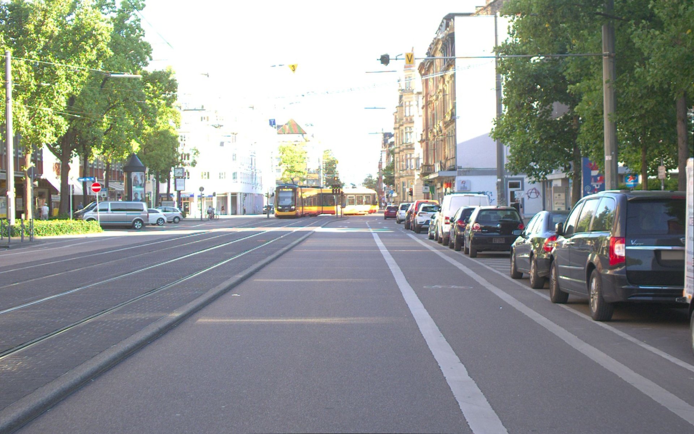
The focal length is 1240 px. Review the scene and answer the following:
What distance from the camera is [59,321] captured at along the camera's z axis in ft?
50.9

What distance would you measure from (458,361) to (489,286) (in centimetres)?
1110

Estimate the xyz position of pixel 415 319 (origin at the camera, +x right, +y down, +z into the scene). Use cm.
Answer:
(95, 143, 1667)

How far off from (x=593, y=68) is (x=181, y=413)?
33080 millimetres

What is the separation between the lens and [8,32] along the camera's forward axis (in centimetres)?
7541

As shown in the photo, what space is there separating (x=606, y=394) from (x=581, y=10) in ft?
82.0

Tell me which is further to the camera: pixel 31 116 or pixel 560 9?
pixel 31 116

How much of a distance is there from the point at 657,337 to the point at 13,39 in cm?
6650

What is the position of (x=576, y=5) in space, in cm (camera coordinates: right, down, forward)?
(626, -554, 3343)

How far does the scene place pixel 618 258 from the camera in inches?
618

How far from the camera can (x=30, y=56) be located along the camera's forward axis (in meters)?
76.2

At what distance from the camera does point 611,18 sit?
35.4 metres

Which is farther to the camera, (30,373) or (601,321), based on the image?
(601,321)

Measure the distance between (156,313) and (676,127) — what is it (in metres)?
25.9

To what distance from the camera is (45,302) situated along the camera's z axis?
61.3ft

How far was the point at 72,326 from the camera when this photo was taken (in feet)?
49.3

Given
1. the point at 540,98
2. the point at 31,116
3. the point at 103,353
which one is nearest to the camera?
the point at 103,353

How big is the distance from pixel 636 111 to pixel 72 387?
28.9m

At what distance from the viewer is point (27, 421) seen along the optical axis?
327 inches

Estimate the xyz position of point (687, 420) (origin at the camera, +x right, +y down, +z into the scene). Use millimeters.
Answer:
(2486, 1497, 8986)

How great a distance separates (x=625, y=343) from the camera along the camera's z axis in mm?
14108

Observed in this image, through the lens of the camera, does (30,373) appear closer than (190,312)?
Yes

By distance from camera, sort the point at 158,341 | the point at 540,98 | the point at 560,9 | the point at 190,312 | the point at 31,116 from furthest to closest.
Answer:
the point at 31,116
the point at 540,98
the point at 560,9
the point at 190,312
the point at 158,341
